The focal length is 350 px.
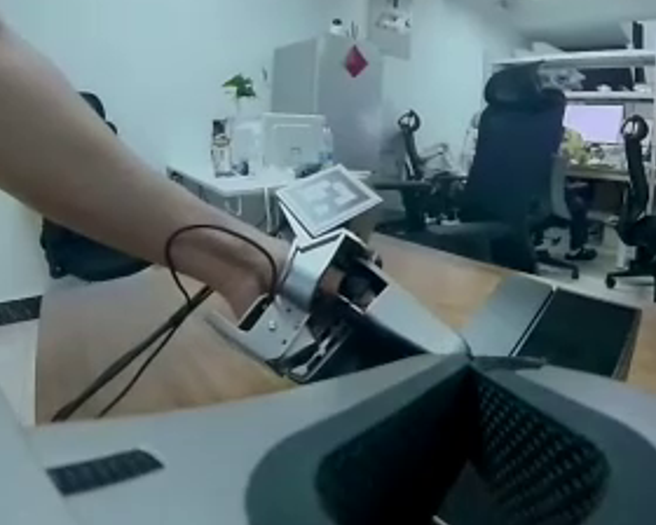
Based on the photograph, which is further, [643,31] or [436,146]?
[643,31]

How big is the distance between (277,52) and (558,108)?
1875 mm

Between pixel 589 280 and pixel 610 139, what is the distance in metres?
1.294

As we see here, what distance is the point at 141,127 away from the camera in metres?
2.023

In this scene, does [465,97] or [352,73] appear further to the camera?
[465,97]

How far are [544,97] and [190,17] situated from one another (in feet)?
6.861

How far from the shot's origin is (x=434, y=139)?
9.746 ft

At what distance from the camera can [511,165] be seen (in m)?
1.042

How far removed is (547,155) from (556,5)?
3531 millimetres

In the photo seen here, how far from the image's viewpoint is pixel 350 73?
1.947m

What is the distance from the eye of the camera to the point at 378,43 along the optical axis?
237.3 cm

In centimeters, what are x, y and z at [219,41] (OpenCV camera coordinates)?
(-76.9, -130.8, 204.7)

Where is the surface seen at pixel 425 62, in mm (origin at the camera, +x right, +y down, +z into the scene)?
(741, -1713, 2659)

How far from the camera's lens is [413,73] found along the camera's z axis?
2.641 meters

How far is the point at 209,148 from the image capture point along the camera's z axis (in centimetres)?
224.1

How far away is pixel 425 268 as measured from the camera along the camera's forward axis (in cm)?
64.6

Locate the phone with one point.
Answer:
(556, 331)

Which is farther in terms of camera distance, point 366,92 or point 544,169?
point 366,92
